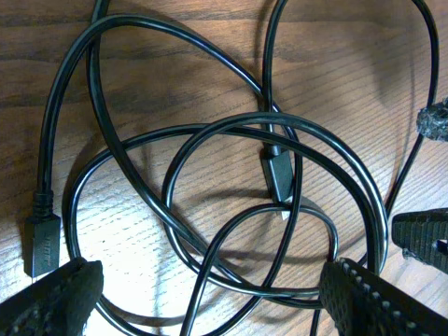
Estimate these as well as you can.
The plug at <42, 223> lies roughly 0.063 meters from the fingertips.
